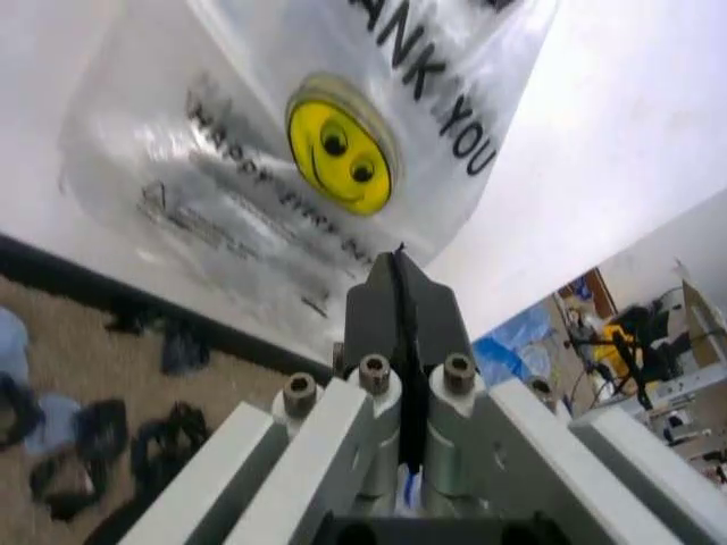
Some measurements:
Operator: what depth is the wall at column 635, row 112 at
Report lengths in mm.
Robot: about 413mm
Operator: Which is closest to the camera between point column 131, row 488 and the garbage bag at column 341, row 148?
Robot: the garbage bag at column 341, row 148
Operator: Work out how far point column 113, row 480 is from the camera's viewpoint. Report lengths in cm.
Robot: about 42.2cm
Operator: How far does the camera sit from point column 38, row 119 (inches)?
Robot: about 12.1in
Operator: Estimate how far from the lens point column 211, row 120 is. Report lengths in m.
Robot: about 0.279m
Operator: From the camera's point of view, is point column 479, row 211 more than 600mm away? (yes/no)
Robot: no
